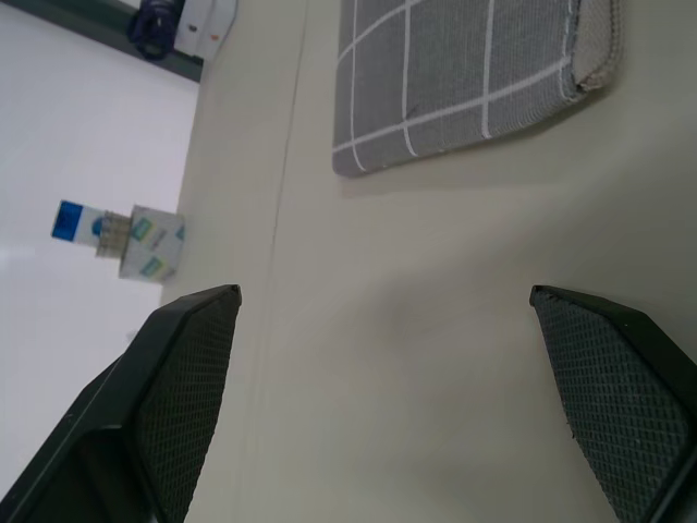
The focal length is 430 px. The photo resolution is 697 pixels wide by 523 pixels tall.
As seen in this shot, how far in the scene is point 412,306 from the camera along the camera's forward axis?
13.1 cm

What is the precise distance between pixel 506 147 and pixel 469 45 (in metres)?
0.03

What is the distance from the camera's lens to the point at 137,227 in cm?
48.0

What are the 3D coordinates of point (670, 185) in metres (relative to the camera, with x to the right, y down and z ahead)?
(0.059, -0.014, 0.077)

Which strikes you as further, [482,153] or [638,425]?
[482,153]

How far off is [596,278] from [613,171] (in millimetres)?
22

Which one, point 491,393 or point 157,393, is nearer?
point 157,393

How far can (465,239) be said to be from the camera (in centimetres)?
11.7

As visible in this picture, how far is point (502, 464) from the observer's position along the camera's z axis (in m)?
0.09

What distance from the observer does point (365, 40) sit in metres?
0.16

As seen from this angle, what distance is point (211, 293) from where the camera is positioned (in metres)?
0.09

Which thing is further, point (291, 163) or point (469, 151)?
point (291, 163)

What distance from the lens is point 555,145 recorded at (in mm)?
97

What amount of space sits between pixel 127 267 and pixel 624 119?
502 millimetres

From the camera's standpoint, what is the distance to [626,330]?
0.07 metres

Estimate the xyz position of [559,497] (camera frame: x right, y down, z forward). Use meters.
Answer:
(0.041, 0.046, 0.083)

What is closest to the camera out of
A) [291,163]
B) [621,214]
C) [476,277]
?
[621,214]

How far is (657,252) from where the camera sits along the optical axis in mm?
77

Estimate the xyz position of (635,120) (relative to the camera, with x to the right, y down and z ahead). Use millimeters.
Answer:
(56, -28, 83)

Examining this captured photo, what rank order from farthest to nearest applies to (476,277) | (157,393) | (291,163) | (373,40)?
(291,163) > (373,40) > (476,277) > (157,393)

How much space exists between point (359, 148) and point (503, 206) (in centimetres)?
7.5

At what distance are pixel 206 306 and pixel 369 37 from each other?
12.5 cm

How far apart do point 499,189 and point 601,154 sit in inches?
1.01
